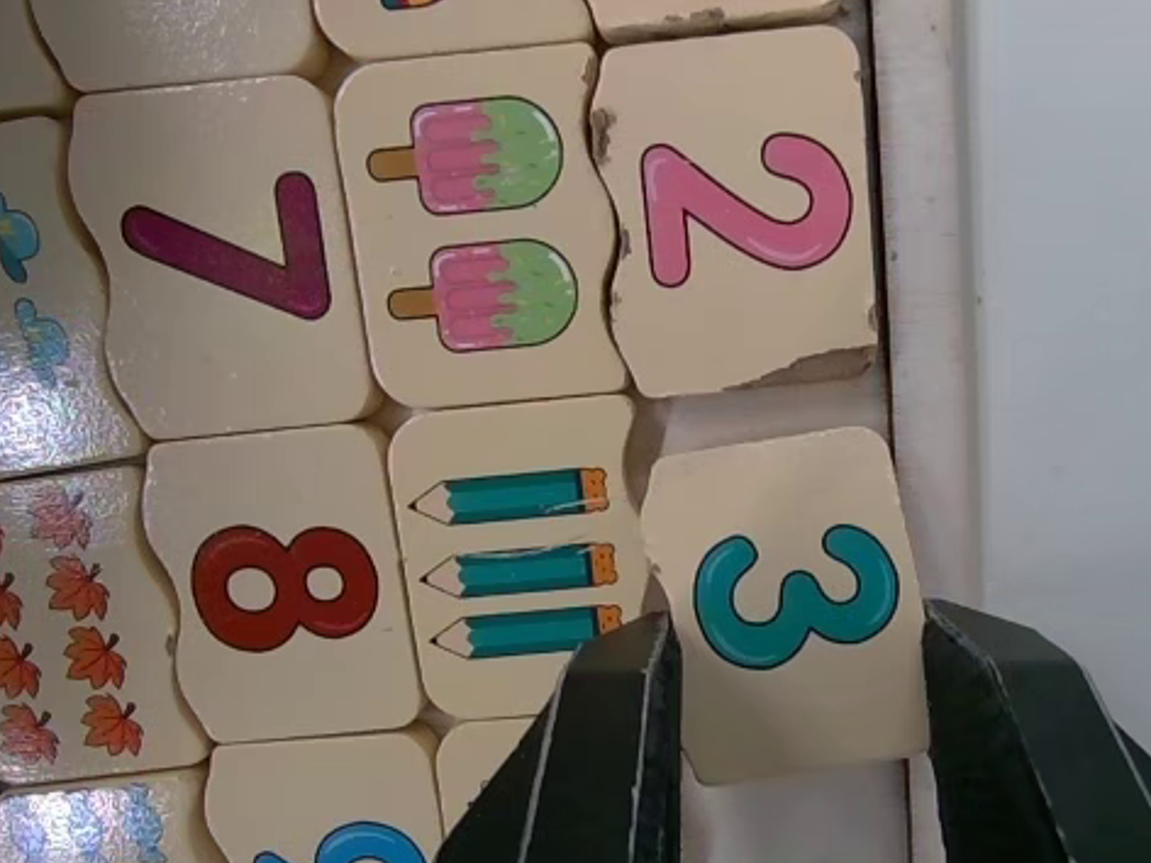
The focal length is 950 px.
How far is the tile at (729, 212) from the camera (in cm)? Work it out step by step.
Physical size ≈ 2.6 cm
Endpoints: (621, 223), (866, 199)
Apparent size = √((866 - 621)² + (223 - 199)²) = 246 px
Distance from the camera = focal length · physical size / apparent size = 950 · 2.6 / 246 = 10.0 cm
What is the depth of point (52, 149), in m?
0.098
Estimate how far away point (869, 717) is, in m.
0.095
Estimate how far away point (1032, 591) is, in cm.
10.8
